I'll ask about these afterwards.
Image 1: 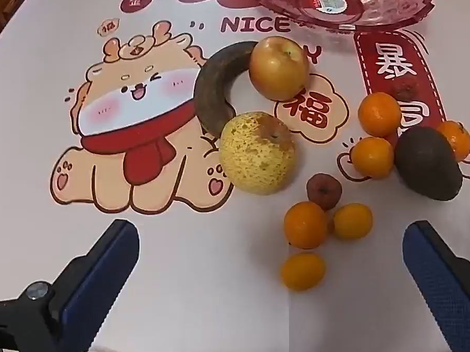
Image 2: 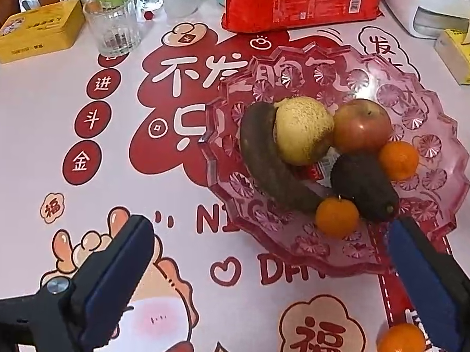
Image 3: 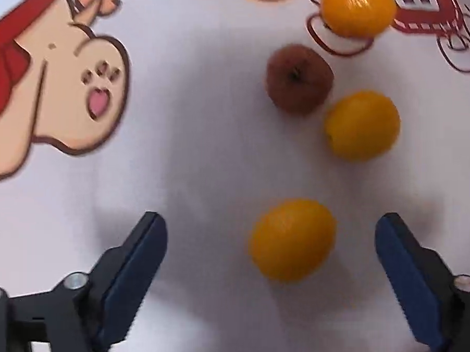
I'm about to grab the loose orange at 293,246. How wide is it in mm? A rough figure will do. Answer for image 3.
Around 36 mm, I'd say.
